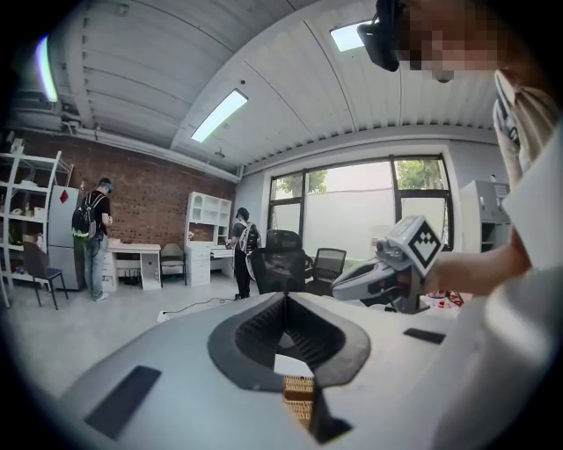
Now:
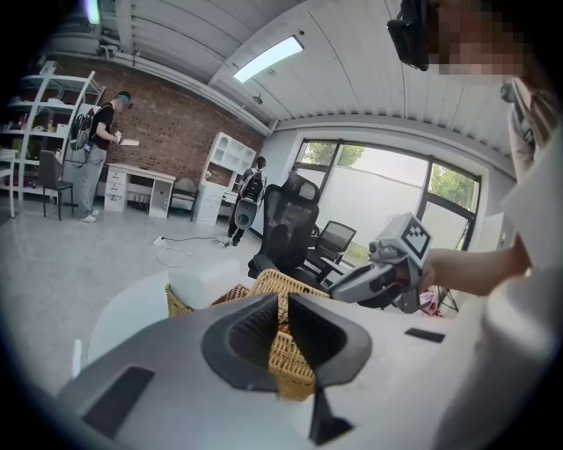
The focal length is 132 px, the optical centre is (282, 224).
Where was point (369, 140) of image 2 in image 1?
[331, 161]
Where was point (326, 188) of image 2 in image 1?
[305, 218]
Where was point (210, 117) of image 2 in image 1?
[180, 179]
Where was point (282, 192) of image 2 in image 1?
[268, 251]
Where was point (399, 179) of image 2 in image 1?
[369, 188]
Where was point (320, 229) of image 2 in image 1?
[313, 258]
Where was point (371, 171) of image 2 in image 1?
[341, 190]
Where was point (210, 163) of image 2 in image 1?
[190, 224]
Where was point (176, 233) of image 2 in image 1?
[175, 302]
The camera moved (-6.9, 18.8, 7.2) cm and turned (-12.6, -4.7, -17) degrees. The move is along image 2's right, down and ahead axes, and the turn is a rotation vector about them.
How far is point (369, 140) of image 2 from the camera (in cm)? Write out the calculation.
Match in image 1: (331, 161)
Lens distortion: too large to triangulate
Depth ~ 186.9 cm
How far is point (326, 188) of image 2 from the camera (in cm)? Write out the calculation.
Match in image 1: (305, 218)
Lens distortion: small
With the camera's turn undone = (305, 218) rotated by (12.6, 4.7, 17) degrees = (322, 197)
Parallax in y = 197 - 188 = 9 px, too small to triangulate
Depth ~ 250.7 cm
